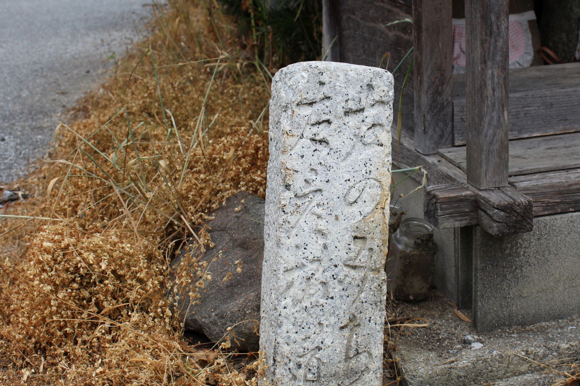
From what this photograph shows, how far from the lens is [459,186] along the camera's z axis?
2565 mm

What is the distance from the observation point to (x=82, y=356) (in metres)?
2.66

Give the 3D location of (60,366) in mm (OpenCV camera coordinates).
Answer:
(-829, 629, 2620)

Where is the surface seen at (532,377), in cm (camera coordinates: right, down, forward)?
(89, 68, 255)

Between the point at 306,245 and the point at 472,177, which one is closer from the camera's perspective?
the point at 306,245

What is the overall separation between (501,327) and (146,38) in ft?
16.9

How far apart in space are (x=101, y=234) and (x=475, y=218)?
1.59 metres

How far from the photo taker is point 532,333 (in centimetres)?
265

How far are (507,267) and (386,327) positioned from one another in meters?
0.51

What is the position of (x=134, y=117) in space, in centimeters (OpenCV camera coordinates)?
(-97, -47, 458)

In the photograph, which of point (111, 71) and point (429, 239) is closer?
point (429, 239)

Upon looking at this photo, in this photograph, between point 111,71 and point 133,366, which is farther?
point 111,71

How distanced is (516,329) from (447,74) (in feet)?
3.48

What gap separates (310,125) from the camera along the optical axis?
202 centimetres

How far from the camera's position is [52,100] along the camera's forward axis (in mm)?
6138

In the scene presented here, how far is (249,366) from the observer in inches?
87.5

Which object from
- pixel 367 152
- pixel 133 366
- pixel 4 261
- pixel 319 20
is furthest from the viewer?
pixel 319 20

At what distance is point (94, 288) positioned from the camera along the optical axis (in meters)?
2.82

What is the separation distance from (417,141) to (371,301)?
112 centimetres

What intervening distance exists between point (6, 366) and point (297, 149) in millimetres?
1589

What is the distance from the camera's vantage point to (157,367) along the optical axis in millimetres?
2437

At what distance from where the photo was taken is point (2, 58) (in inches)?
296

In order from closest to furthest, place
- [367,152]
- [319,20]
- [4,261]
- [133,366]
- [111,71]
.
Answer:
1. [367,152]
2. [133,366]
3. [4,261]
4. [319,20]
5. [111,71]
